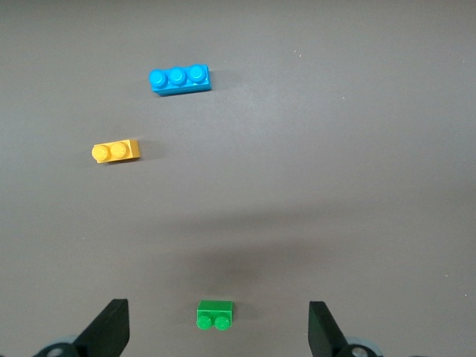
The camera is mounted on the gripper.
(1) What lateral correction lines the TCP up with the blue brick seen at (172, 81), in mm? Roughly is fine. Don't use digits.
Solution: Left by ninety-six millimetres.
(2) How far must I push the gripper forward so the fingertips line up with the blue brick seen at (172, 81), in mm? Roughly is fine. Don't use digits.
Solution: Three hundred thirty-five millimetres.
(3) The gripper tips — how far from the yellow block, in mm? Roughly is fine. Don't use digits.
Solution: Four hundred one millimetres.
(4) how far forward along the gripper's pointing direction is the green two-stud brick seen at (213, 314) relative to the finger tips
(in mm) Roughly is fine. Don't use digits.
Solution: Three hundred sixty-one millimetres.
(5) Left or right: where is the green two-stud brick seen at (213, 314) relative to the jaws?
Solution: Left.
